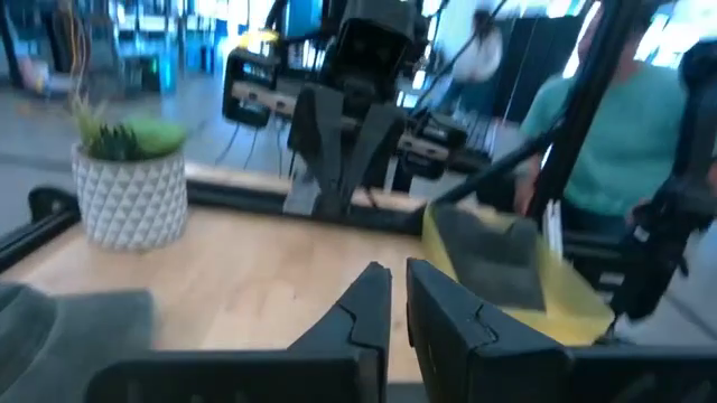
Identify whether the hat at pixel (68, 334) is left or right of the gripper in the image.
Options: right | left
left
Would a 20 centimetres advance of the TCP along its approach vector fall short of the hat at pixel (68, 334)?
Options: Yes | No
No
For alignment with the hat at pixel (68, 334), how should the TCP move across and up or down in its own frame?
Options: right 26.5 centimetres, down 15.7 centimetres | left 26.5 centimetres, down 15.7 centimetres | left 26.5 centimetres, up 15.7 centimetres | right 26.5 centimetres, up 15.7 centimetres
left 26.5 centimetres, down 15.7 centimetres
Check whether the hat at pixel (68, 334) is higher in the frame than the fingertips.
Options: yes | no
no
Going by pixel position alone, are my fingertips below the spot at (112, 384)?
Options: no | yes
no
